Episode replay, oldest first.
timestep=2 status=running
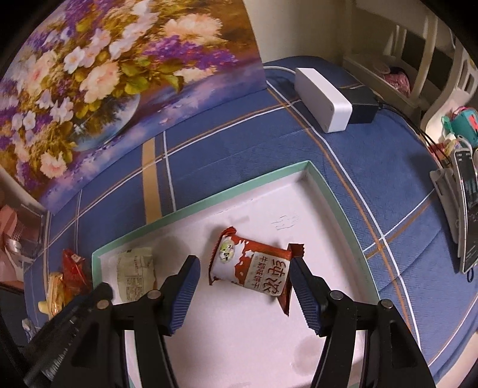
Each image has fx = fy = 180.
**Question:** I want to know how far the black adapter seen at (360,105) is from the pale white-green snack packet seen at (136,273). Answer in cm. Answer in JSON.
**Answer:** {"result_cm": 34.3}

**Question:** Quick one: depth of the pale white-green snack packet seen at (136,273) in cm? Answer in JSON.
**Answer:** {"result_cm": 16.9}

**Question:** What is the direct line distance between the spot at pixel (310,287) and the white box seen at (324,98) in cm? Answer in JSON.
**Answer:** {"result_cm": 21.3}

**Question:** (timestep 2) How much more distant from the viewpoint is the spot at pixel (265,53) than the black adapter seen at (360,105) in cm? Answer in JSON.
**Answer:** {"result_cm": 11.7}

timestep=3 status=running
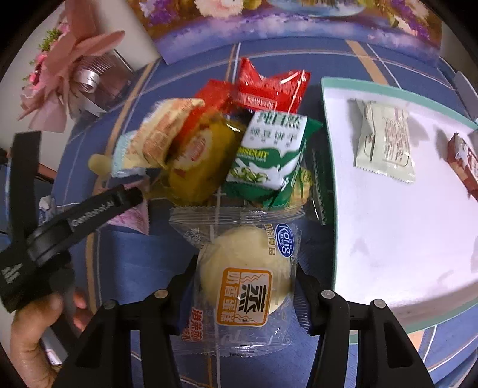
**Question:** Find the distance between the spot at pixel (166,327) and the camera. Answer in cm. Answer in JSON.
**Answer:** {"result_cm": 5.9}

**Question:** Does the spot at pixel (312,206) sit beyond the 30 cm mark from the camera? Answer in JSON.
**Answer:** {"result": false}

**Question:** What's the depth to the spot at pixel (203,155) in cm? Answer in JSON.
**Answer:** {"result_cm": 13.6}

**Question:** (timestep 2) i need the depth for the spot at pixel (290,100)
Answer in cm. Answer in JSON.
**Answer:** {"result_cm": 24.4}

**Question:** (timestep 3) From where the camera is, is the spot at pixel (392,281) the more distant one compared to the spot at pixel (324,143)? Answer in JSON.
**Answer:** {"result": false}

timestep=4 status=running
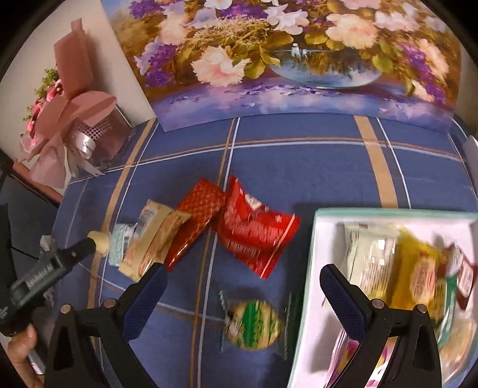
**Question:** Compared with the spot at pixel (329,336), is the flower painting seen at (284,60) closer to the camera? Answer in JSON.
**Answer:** {"result": false}

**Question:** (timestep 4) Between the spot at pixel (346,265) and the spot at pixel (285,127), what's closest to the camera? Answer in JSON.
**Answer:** {"result": "spot at pixel (346,265)"}

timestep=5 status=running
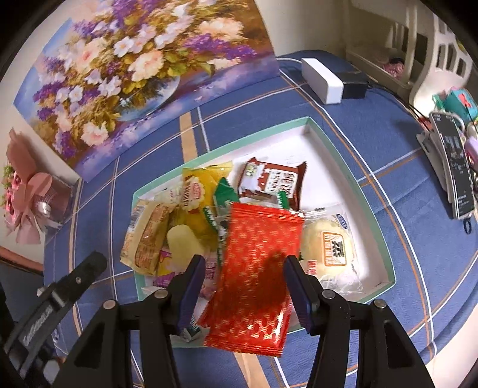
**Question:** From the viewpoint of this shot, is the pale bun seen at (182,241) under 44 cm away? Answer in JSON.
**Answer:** {"result": true}

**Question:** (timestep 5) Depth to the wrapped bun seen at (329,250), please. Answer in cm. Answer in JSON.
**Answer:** {"result_cm": 13.6}

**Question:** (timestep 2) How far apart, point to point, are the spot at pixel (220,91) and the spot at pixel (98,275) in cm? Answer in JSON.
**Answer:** {"result_cm": 32.8}

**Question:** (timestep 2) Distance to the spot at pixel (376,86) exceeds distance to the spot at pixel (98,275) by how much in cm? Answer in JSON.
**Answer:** {"result_cm": 6.4}

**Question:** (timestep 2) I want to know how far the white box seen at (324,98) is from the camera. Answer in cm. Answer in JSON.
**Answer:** {"result_cm": 17.9}

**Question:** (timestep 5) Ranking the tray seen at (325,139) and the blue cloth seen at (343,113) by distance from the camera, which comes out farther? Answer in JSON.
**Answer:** {"result": "blue cloth"}

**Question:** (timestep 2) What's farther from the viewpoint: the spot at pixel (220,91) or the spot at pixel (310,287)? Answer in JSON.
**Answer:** {"result": "spot at pixel (220,91)"}

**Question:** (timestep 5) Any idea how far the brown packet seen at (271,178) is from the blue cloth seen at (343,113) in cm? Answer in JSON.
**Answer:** {"result_cm": 18.7}

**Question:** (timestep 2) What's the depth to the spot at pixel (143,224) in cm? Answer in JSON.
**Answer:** {"result_cm": 21.6}

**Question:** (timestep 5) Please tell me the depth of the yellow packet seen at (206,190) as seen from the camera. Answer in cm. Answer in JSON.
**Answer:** {"result_cm": 19.9}

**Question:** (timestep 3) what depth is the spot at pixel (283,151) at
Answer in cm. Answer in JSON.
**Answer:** {"result_cm": 11.3}

